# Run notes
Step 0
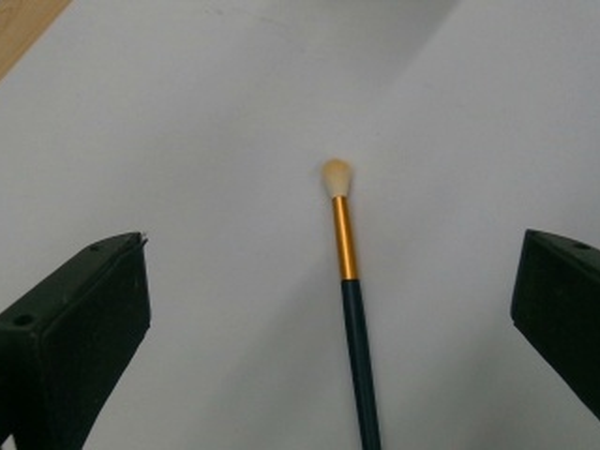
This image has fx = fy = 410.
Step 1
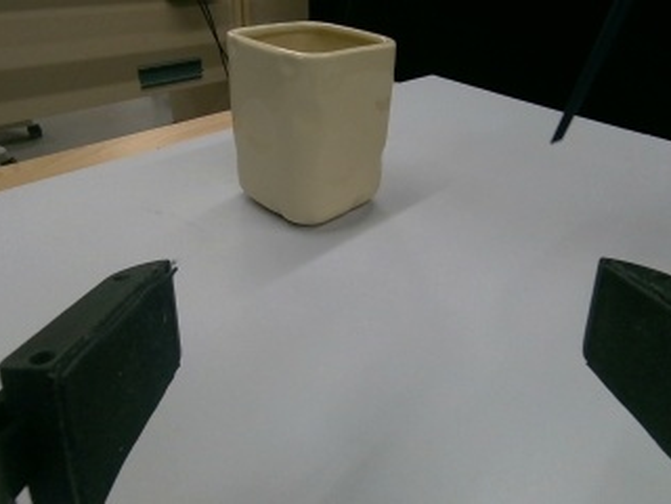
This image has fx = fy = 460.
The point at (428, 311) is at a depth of 238 mm.
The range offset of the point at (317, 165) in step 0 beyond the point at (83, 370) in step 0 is 119 mm.
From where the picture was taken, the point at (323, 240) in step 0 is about 176 mm away.
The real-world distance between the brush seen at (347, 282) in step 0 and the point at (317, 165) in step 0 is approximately 56 mm.
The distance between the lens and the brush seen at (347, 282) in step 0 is 163 mm.
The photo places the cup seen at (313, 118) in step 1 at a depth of 248 mm.
